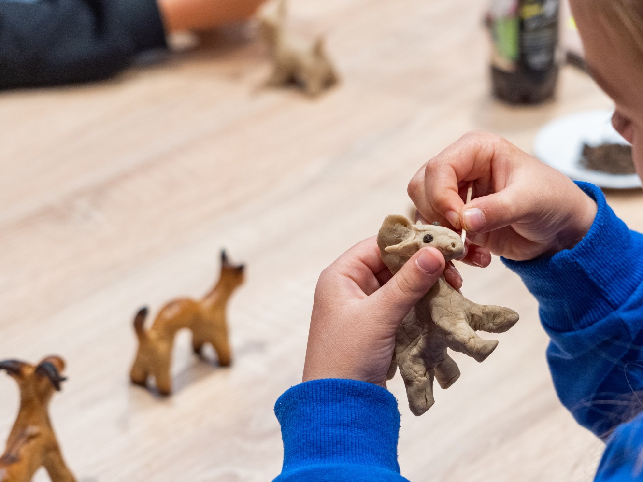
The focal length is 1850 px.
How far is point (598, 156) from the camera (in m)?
1.31
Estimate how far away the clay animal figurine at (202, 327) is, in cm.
108.8
